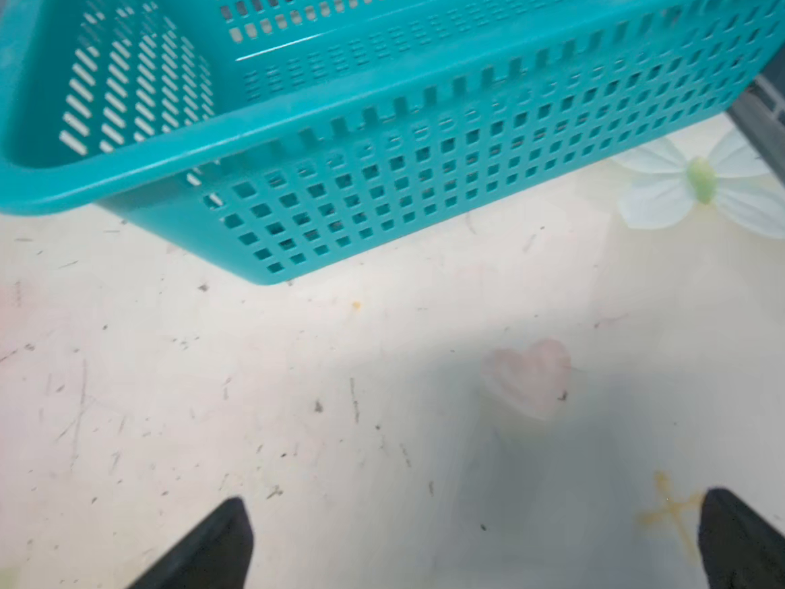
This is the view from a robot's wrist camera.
The teal perforated basket at (442, 65) — how far ahead of the fingertips along the approach axis? Use a full sentence. Counting only the direction the gripper points, the teal perforated basket at (442, 65) is ahead of the jaw tips by 78 millimetres.
how much do i slide the jaws over and up or down so they're lined up on the teal perforated basket at (442, 65)
Use a full sentence. Before approaching the teal perforated basket at (442, 65), the arm must first move 7 millimetres left and 74 millimetres up.
